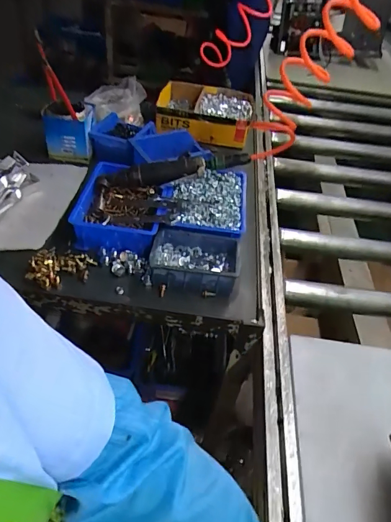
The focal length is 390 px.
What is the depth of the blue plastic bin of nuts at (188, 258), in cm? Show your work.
Edges: (148, 257), (239, 271)
Physical size across the view ≈ 15.4 cm
Apparent size = √((239 − 148)² + (271 − 257)²) = 92 px
Depth = focal length × physical size / apparent size = 390 × 15.4 / 92 = 65.3 cm
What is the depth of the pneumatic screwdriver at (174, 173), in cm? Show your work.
Edges: (96, 185), (249, 155)
Physical size across the view ≈ 29.2 cm
Apparent size = √((249 − 96)² + (185 − 155)²) = 156 px
Depth = focal length × physical size / apparent size = 390 × 29.2 / 156 = 73.0 cm
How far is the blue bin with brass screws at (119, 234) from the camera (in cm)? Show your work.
Edges: (113, 163), (113, 249)
Physical size across the view ≈ 16.1 cm
Apparent size = 249 − 163 = 86 px
Depth = focal length × physical size / apparent size = 390 × 16.1 / 86 = 73.0 cm
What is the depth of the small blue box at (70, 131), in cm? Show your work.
Edges: (86, 105), (85, 164)
Physical size across the view ≈ 13.1 cm
Apparent size = √((86 − 85)² + (164 − 105)²) = 59 px
Depth = focal length × physical size / apparent size = 390 × 13.1 / 59 = 86.6 cm
